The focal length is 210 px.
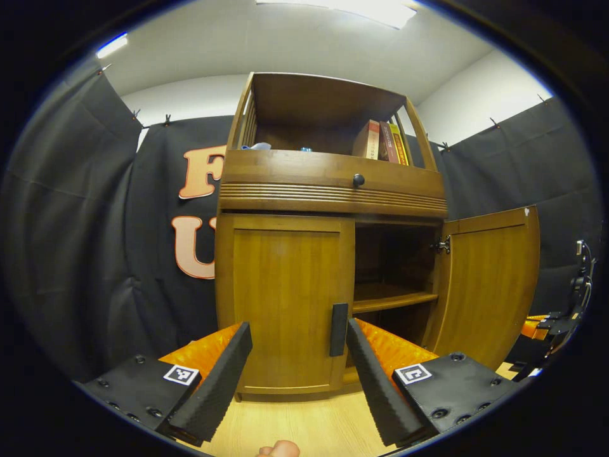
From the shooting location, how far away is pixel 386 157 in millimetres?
636

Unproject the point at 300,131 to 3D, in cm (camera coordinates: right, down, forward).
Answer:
(-1.6, -53.1, 87.2)

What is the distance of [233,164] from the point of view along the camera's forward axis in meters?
0.403

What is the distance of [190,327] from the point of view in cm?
83.9

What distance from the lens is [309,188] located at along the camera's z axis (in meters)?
0.414

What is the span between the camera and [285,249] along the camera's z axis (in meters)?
0.395

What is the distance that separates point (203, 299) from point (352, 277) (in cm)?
79.9

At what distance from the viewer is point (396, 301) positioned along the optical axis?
44.4 centimetres

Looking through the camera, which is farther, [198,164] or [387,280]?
[198,164]

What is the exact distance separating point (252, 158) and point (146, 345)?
109.0 centimetres

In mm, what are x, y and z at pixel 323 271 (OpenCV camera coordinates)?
(39, 99, 406)

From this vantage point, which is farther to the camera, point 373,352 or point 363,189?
point 363,189

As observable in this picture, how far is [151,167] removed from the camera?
32.67 inches

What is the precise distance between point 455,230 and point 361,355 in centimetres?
47.3

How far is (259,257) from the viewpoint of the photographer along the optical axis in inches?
15.11

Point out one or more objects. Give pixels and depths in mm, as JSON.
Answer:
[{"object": "wooden shoe cabinet", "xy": [330, 184], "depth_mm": 422}, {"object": "inner shelf", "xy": [393, 299], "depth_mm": 466}, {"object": "round knob", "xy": [358, 180], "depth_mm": 417}, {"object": "dark vertical handle", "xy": [339, 329], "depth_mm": 382}]

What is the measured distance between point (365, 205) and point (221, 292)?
1.202ft

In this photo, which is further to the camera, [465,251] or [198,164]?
[198,164]
